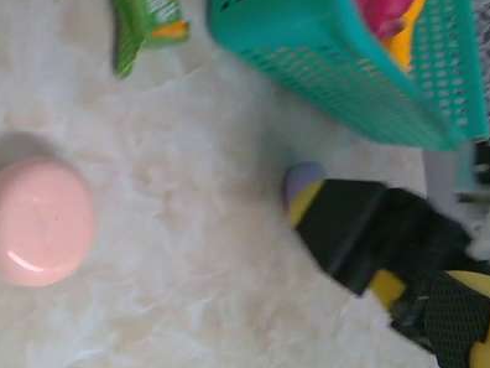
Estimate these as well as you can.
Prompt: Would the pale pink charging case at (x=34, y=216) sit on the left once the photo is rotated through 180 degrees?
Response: No

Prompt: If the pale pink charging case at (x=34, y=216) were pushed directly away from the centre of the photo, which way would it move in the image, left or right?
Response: Left

